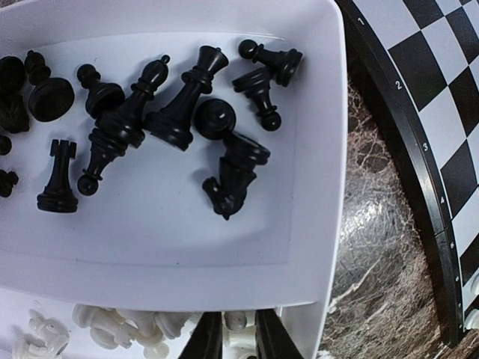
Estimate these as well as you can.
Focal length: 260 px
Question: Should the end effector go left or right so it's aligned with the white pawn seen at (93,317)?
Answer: Should be left.

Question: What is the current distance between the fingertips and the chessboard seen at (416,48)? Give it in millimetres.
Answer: 144mm.

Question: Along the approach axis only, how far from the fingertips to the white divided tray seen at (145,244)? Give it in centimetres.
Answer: 1.7cm along the approach axis.

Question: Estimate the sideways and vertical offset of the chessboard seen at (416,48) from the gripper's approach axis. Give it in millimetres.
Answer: The sideways and vertical offset from the gripper's axis to the chessboard seen at (416,48) is 84mm to the right and 108mm up.

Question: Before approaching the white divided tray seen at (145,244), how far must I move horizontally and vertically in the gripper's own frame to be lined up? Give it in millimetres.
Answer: The gripper should go 39mm to the left and 22mm up.

